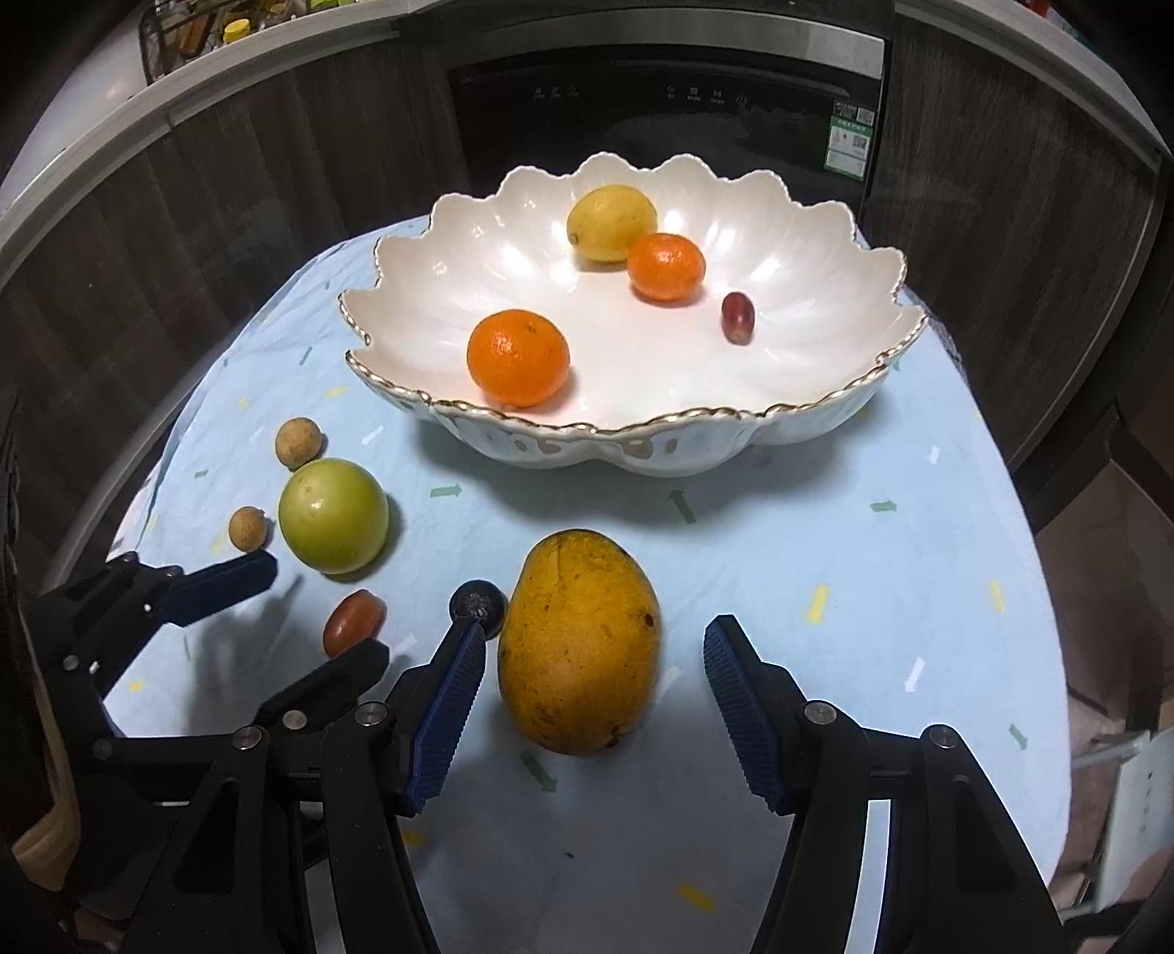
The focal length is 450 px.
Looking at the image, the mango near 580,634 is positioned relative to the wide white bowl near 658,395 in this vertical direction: down.
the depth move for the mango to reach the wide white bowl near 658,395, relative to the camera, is farther
